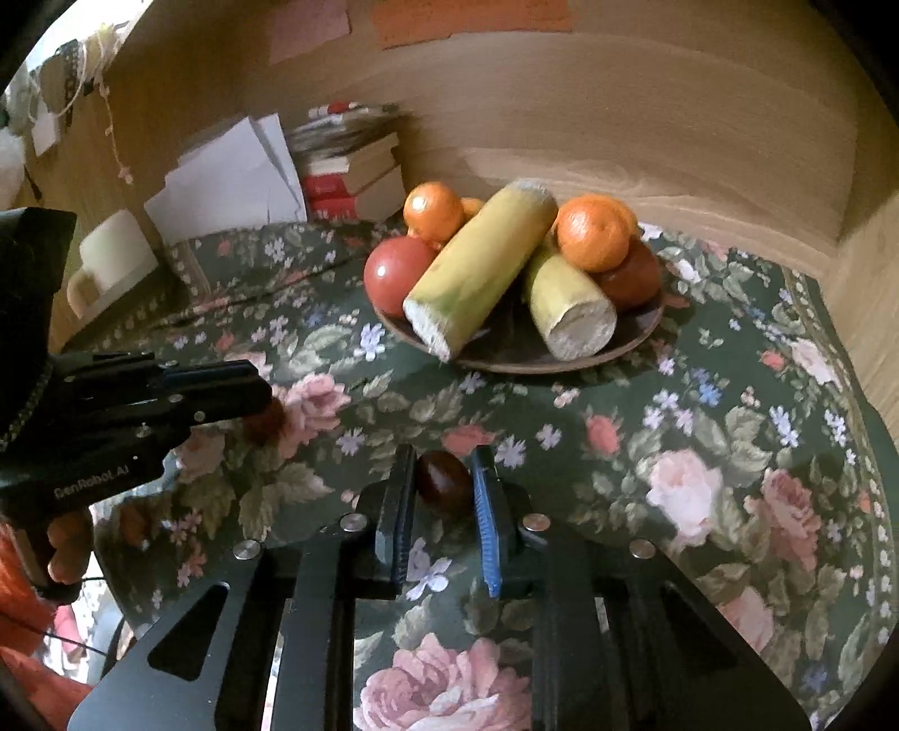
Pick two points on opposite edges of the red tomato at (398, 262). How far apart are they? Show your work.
Physical span ≈ 4.3 cm
Edges: (374, 306), (413, 237)
Span in pixels = sqrt((413 - 374)^2 + (306 - 237)^2) = 79 px
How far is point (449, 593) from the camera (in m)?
0.10
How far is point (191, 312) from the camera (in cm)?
26.7
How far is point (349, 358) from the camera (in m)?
0.20
